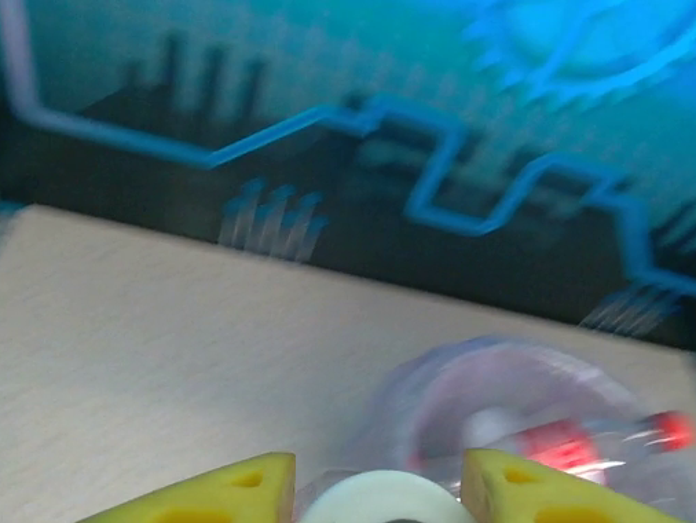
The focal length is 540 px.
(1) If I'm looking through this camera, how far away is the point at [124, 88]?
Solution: I'd estimate 59.5 cm.
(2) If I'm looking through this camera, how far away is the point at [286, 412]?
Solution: I'd estimate 64.1 cm.
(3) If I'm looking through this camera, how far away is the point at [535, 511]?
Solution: I'd estimate 6.7 cm.
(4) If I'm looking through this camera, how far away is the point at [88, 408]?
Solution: I'd estimate 57.5 cm.
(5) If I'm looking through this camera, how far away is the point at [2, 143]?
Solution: I'd estimate 65.1 cm.
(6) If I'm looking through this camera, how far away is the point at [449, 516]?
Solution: I'd estimate 7.1 cm.
